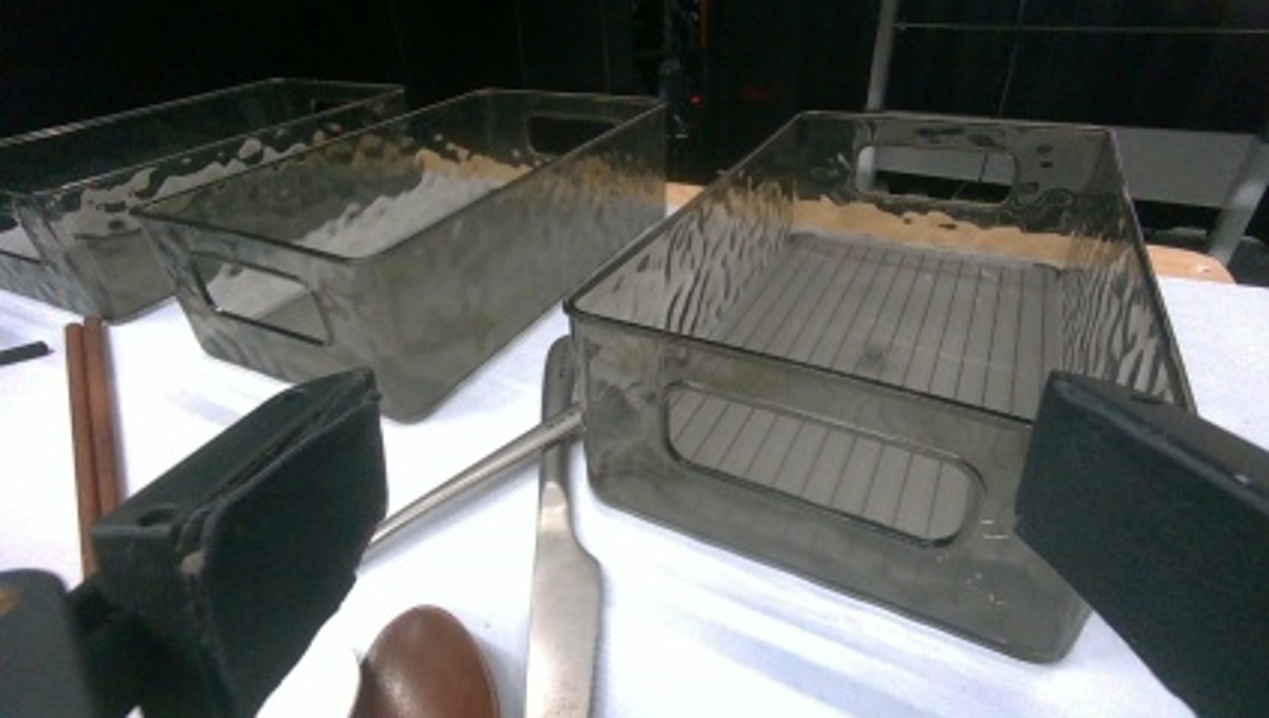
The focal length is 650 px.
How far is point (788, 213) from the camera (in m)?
0.40
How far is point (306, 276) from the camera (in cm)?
24.9
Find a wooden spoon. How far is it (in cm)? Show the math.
Location: (426, 671)
Opposite edges: (363, 662), (483, 662)
Size in the image = 483 − 363 = 120 px
True size ≈ 3.0 cm
Distance from the camera = focal length × true size / size in the image = 650 × 3.0 / 120 = 16.2 cm
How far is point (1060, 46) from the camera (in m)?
1.51
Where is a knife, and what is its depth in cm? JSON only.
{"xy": [567, 566], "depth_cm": 20.3}
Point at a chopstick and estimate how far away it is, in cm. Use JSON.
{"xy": [85, 336], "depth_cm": 33.9}
